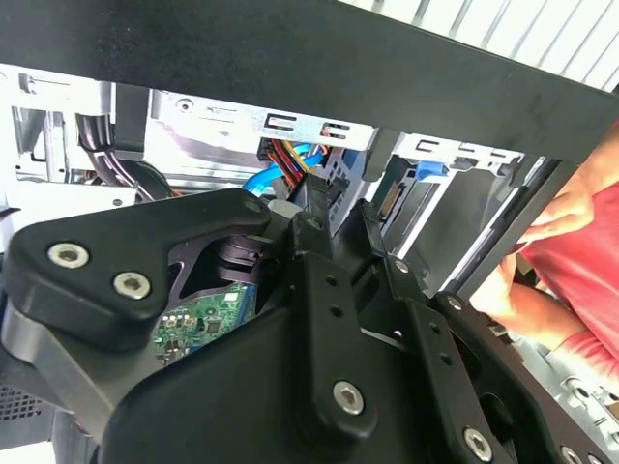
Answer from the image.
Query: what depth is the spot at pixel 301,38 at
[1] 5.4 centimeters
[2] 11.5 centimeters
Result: [2]
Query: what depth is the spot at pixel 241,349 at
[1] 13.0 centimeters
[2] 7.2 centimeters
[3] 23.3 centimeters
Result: [2]
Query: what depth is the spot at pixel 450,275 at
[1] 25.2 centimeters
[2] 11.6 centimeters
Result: [1]
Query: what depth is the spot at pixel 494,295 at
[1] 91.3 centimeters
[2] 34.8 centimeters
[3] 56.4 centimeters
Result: [3]
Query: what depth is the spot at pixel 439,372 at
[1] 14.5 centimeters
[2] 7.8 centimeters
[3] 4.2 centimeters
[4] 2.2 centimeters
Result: [2]
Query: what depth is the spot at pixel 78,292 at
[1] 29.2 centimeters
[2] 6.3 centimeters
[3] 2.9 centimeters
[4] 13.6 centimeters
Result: [2]
